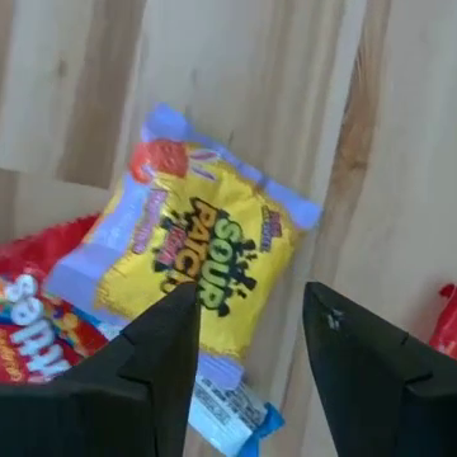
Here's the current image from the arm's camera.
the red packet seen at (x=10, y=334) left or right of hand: left
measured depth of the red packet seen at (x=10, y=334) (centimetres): 14.9
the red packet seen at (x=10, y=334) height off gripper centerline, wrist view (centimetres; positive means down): 3.1
